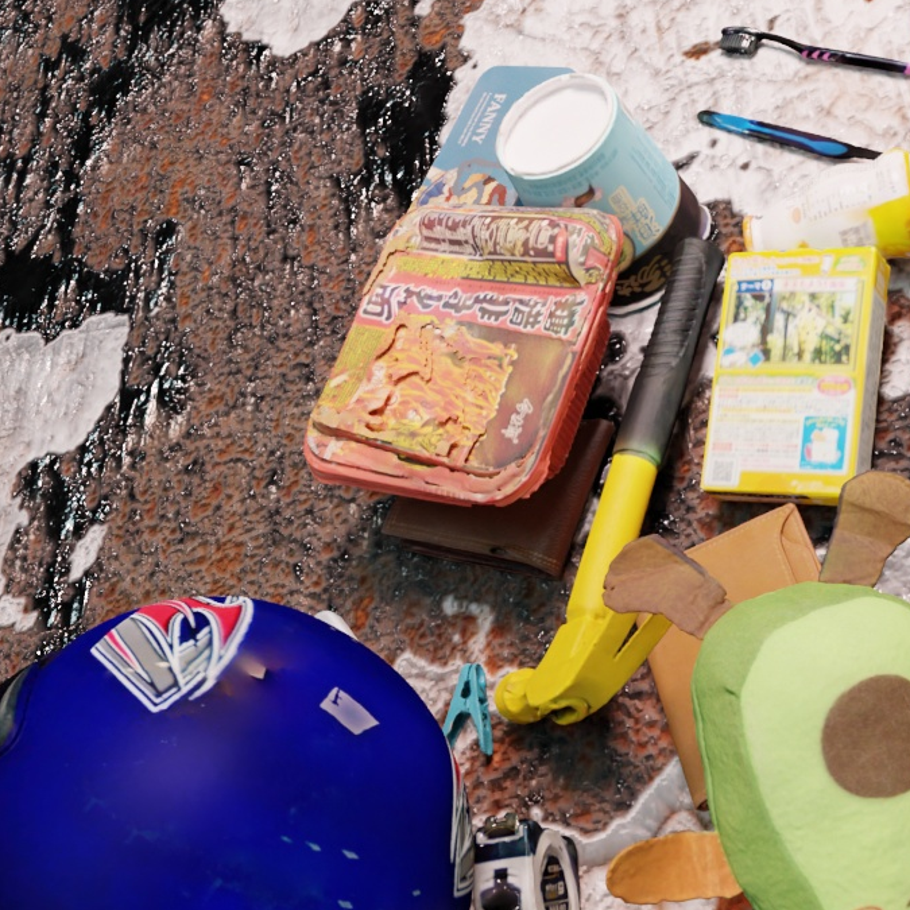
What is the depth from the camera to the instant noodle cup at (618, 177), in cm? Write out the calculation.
Opposite edges: (524, 93), (669, 278)
Physical size across the line of sight ~ 14.5 cm
Size in the image = sqrt((669 - 524)**2 + (278 - 93)**2) = 235 px
Focal length ~ 1240 px
Distance from the camera = focal length * physical size / size in the image = 1240 * 14.5 / 235 = 76.5 cm
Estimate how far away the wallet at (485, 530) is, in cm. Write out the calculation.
Opposite edges: (382, 532), (614, 435)
Physical size across the line of sight ~ 15.2 cm
Size in the image = sqrt((614 - 382)**2 + (532 - 435)**2) = 251 px
Distance from the camera = focal length * physical size / size in the image = 1240 * 15.2 / 251 = 75.1 cm
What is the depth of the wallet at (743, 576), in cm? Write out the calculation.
Opposite edges: (797, 508), (675, 748)
Physical size across the line of sight ~ 13.7 cm
Size in the image = sqrt((797 - 675)**2 + (748 - 508)**2) = 269 px
Distance from the camera = focal length * physical size / size in the image = 1240 * 13.7 / 269 = 63.2 cm
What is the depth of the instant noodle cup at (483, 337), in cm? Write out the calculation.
Opposite edges: (315, 477), (617, 221)
Physical size across the line of sight ~ 23.0 cm
Size in the image = sqrt((617 - 315)**2 + (477 - 221)**2) = 396 px
Distance from the camera = focal length * physical size / size in the image = 1240 * 23.0 / 396 = 72.0 cm
